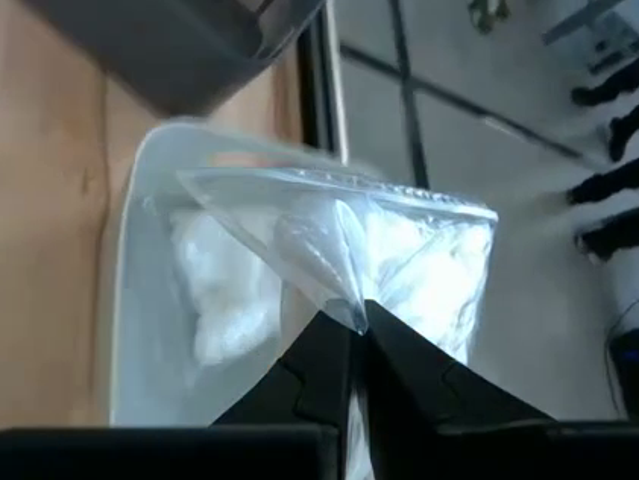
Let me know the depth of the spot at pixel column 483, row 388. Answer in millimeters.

Estimated at 67 mm.

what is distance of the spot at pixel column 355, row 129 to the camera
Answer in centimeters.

Depth: 169 cm.

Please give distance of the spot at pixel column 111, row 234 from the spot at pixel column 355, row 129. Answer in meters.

I'd say 1.50 m.

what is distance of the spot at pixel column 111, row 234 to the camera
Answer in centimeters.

It's 25 cm away.

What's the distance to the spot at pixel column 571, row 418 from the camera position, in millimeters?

I'd estimate 1908 mm.

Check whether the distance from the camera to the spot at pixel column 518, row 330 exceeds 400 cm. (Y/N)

N

